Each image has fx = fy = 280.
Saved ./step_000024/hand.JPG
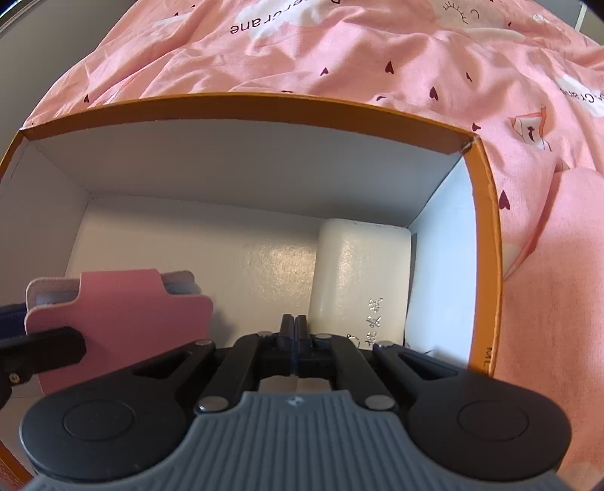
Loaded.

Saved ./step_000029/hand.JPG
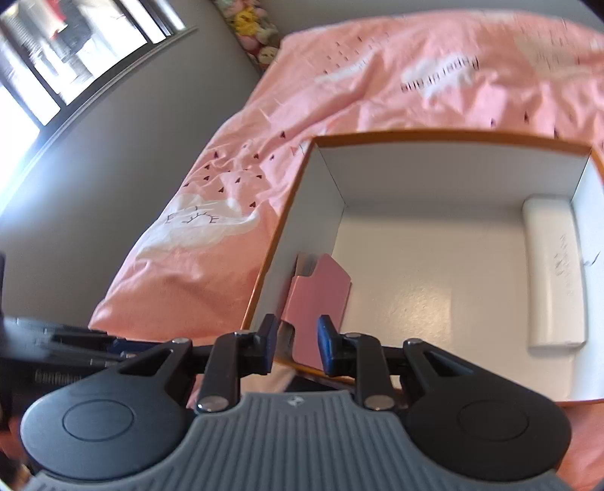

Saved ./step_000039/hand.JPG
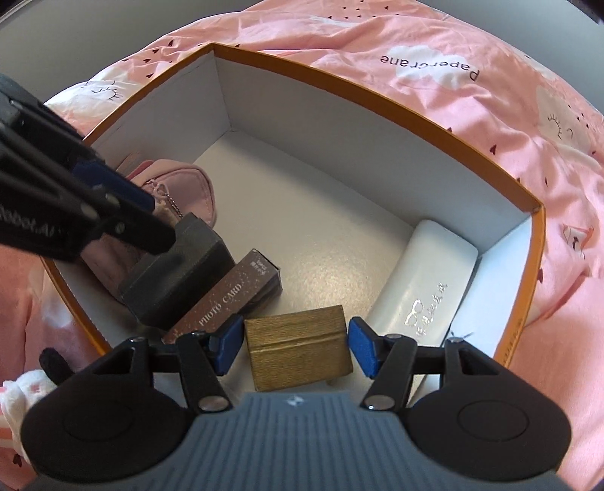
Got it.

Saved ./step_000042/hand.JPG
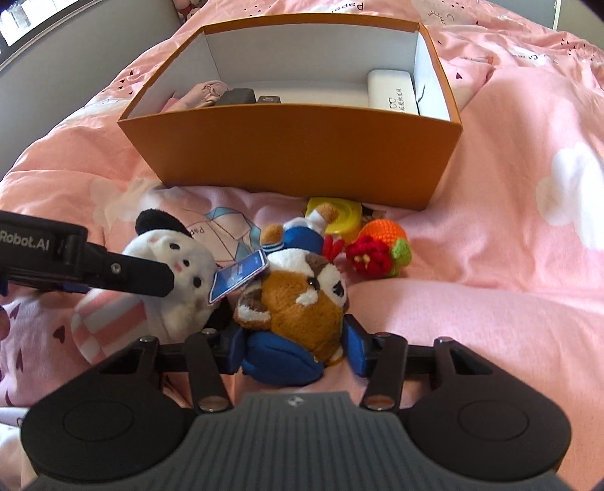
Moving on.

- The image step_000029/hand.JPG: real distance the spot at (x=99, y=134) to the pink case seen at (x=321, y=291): 1273 mm
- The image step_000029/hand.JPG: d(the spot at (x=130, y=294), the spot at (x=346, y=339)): 300 mm
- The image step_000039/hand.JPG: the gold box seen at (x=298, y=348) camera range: 119 mm
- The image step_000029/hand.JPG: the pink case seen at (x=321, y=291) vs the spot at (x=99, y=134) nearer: the pink case seen at (x=321, y=291)
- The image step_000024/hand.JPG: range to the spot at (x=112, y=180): 166 mm
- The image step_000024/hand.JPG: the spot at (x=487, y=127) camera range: 165 mm
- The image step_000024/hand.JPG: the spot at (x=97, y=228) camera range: 194 mm
